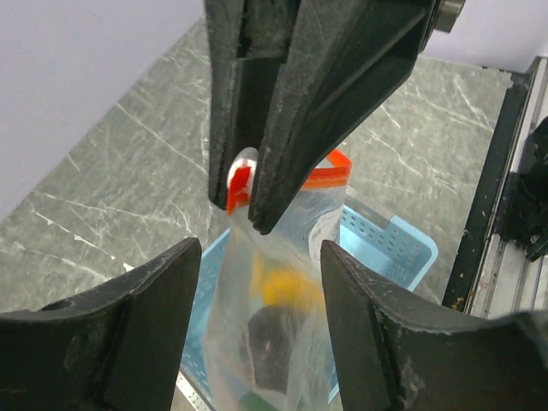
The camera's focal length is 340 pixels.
From the lens, pixel (362, 169) is about 53.3 centimeters away.
Pixel (259, 16) is at a depth of 8.6 centimeters.
Pixel (42, 224) and pixel (455, 316) sit about 66.9 centimeters from each other.
Relative to the camera, pixel (42, 224) sits at a depth of 57.5 centimeters.
